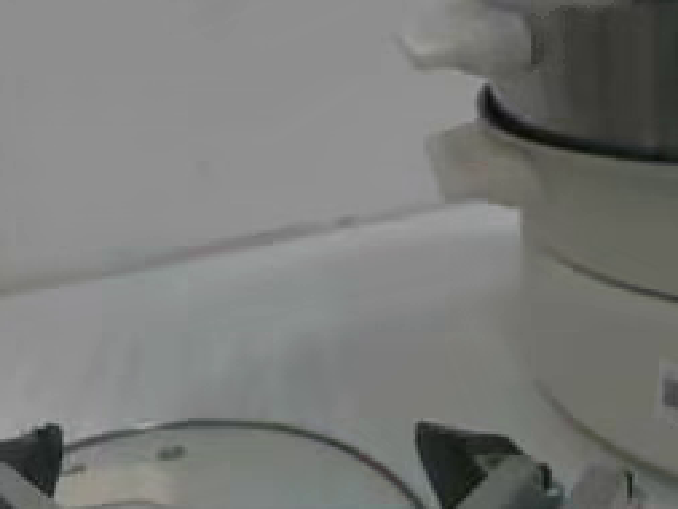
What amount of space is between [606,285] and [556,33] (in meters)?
0.104

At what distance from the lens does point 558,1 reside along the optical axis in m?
0.341

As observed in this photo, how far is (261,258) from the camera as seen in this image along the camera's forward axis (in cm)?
70.4

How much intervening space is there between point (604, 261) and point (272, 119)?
0.381 meters

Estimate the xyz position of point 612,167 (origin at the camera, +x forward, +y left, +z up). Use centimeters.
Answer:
(34.2, -9.8, 3.2)

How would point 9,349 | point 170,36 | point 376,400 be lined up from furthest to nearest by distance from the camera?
point 170,36
point 9,349
point 376,400

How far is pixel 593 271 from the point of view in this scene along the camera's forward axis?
1.257ft

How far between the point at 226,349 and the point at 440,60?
0.266 m

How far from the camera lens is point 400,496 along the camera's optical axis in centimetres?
40.6

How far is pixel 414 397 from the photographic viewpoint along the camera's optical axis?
487 mm

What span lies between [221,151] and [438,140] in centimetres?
29.6

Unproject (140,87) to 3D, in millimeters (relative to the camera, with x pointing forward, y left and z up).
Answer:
(683, 158, 133)

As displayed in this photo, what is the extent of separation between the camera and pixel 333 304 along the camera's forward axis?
0.606 m

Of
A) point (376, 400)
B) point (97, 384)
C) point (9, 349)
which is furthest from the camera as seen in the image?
point (9, 349)

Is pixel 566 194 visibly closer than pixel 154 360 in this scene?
Yes

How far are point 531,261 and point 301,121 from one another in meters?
0.321

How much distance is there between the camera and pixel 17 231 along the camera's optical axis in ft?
2.342

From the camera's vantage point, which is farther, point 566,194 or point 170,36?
point 170,36

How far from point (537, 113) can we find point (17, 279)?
505 mm

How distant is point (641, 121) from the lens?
333 mm

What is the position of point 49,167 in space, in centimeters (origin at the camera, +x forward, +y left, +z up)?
(69.7, 23.8, 7.2)

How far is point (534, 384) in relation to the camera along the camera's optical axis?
0.482m

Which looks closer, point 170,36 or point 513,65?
point 513,65
